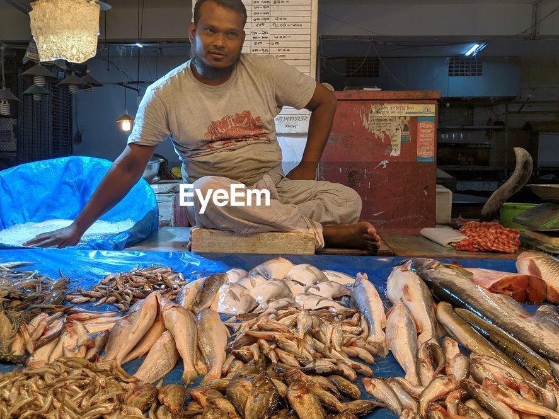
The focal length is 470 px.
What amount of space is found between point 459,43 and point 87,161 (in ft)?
31.5

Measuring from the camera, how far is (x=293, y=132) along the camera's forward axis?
186 inches

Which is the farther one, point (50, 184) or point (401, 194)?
point (50, 184)

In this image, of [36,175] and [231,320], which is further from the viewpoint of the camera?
[36,175]

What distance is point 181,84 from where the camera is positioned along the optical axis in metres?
3.41

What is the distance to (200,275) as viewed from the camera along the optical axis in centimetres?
280

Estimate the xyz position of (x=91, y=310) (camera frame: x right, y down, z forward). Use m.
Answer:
(-0.89, 0.48, 2.23)

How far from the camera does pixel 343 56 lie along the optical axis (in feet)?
41.3

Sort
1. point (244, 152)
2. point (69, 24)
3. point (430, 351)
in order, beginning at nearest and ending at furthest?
point (430, 351) → point (69, 24) → point (244, 152)

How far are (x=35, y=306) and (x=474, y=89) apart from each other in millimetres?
13463

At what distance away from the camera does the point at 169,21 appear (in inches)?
433

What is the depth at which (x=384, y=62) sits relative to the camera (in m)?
13.1

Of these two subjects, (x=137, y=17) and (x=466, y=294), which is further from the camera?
(x=137, y=17)

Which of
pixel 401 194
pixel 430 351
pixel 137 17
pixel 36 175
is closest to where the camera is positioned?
pixel 430 351

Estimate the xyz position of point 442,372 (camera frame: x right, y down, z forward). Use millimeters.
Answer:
(568, 567, 1657)

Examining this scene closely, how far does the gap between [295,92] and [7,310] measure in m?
2.47

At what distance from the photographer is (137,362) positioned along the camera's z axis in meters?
1.78

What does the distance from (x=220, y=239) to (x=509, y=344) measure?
218cm

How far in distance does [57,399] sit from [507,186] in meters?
4.70

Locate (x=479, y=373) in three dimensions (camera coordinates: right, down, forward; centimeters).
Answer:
(66, 54, 158)

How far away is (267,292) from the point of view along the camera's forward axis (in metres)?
2.31

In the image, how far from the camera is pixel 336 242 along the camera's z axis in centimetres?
357

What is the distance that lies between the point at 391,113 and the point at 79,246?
3.21 m
